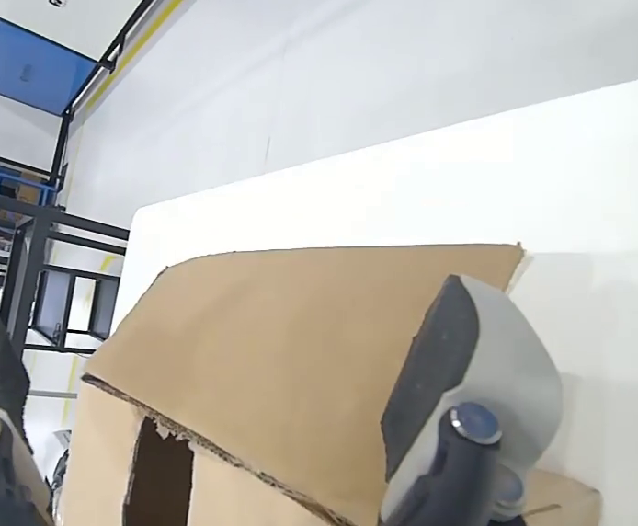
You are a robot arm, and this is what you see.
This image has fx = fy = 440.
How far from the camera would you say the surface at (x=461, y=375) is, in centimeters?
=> around 8.5 centimeters
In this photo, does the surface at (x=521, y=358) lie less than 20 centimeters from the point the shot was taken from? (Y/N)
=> Y
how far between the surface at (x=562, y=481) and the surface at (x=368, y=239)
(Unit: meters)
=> around 0.195 meters
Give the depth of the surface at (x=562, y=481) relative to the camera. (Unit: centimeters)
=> around 22.3 centimeters
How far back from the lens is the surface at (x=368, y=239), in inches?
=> around 14.2 inches
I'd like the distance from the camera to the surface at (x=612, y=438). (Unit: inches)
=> around 8.7 inches
